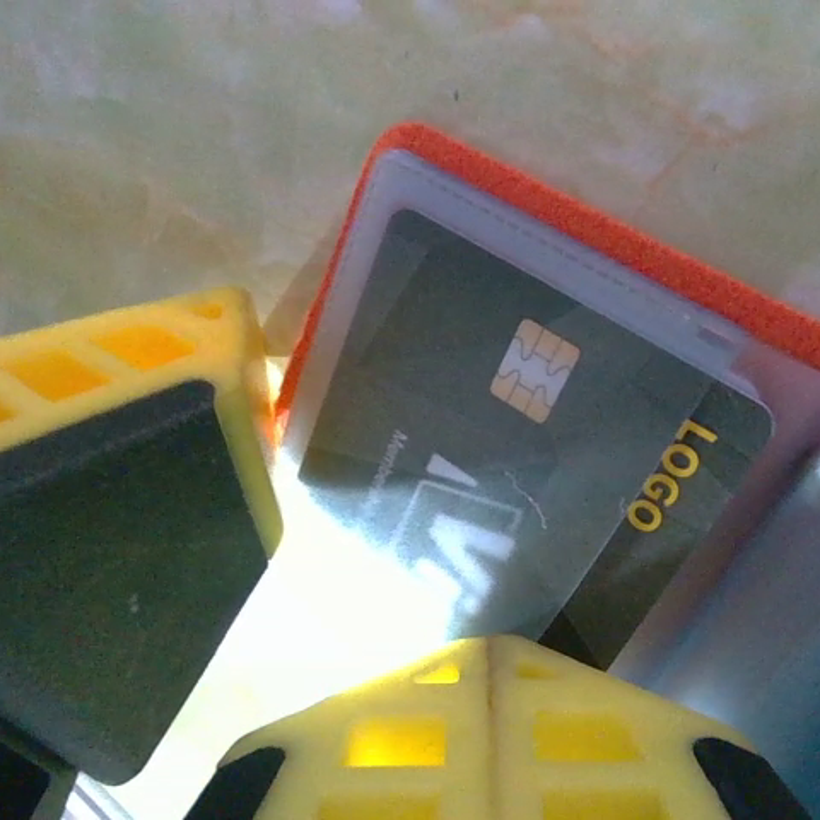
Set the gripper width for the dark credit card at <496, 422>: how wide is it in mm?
approx. 56 mm

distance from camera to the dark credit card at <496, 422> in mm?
approx. 93 mm

